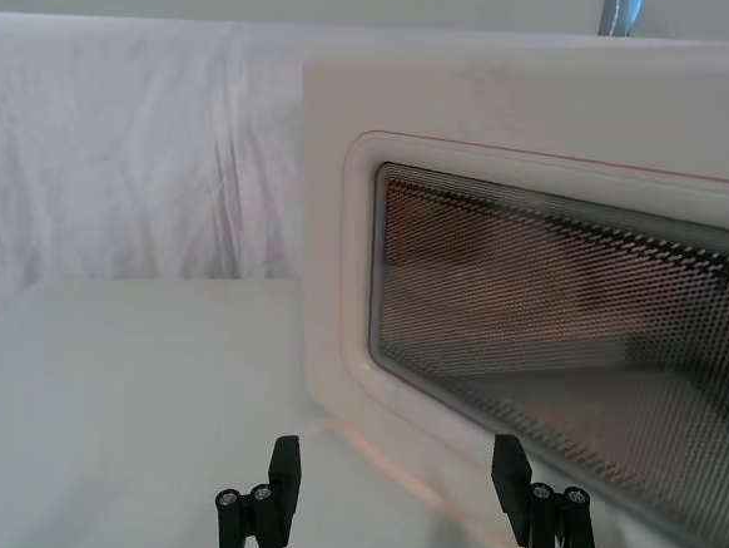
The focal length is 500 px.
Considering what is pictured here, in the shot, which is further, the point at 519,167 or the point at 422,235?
the point at 422,235

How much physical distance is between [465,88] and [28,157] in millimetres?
616

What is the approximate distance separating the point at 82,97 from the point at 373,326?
51.6 centimetres

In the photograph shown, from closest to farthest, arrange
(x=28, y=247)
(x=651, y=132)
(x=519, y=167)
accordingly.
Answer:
(x=651, y=132) → (x=519, y=167) → (x=28, y=247)

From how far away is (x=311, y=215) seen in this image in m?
0.312

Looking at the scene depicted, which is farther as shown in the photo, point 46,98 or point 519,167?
point 46,98

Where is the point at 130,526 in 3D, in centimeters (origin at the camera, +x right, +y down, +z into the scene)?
(-13.4, 14.5, 28.2)

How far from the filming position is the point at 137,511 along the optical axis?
292 mm

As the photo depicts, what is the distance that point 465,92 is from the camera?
219mm

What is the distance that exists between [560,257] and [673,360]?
0.191 feet

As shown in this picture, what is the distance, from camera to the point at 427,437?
28.7cm

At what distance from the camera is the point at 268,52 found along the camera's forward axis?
0.602 meters

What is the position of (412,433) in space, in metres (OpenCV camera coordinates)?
(0.029, 0.095, 0.295)

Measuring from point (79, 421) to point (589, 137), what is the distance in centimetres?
38.2

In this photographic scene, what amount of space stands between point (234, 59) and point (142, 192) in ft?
0.680

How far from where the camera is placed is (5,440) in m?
0.345

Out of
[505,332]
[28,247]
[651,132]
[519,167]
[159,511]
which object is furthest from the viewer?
[28,247]

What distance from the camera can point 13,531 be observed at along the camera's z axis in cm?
27.8

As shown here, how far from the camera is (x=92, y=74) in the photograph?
0.592 meters

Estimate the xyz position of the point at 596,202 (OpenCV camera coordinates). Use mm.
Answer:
(91, -28, 193)

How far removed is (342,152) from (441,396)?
5.82 inches

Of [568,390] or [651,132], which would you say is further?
[568,390]

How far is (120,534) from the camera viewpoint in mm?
277
